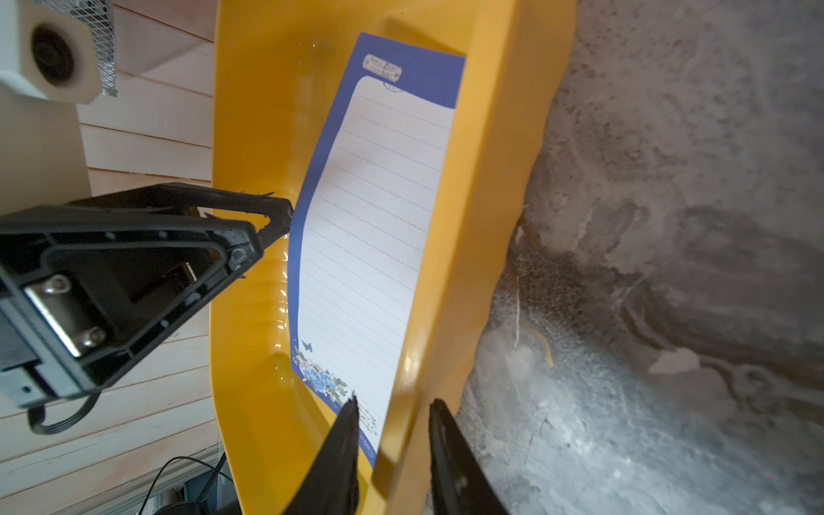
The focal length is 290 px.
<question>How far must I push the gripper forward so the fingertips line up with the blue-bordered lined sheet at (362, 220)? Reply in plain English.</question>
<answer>The approach-axis offset between the TCP and the blue-bordered lined sheet is 101 mm.</answer>
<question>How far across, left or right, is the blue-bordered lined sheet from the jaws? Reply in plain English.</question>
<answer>Measured left/right from the fingertips, the blue-bordered lined sheet sits 22 mm left.</answer>
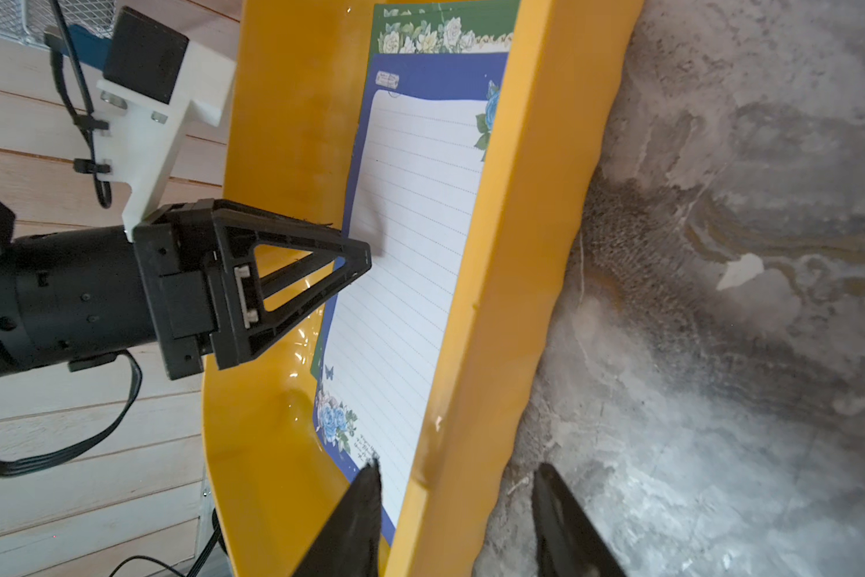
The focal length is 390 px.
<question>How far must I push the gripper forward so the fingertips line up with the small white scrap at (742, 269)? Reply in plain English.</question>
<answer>The approach-axis offset between the TCP and the small white scrap at (742, 269) is 38 mm.</answer>
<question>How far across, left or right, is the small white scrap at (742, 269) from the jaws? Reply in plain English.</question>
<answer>Measured left/right from the fingertips, the small white scrap at (742, 269) sits 81 mm right.</answer>
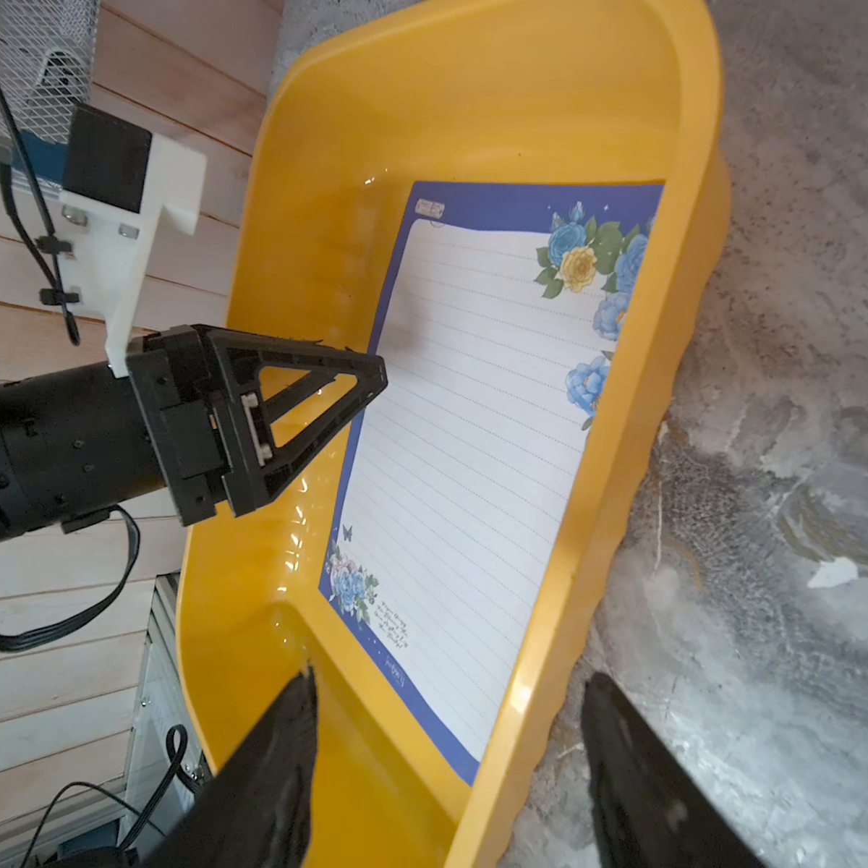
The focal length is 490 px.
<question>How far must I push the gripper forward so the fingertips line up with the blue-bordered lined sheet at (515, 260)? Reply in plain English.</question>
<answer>The approach-axis offset between the TCP and the blue-bordered lined sheet is 169 mm.</answer>
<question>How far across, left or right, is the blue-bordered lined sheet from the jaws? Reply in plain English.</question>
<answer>Measured left/right from the fingertips, the blue-bordered lined sheet sits 27 mm right.</answer>
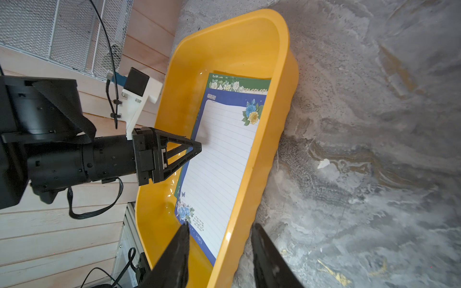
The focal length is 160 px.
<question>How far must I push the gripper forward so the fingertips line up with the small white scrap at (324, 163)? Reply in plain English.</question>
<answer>The approach-axis offset between the TCP and the small white scrap at (324, 163) is 77 mm.</answer>
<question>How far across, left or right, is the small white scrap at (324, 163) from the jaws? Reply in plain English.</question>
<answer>Measured left/right from the fingertips, the small white scrap at (324, 163) sits 105 mm right.</answer>
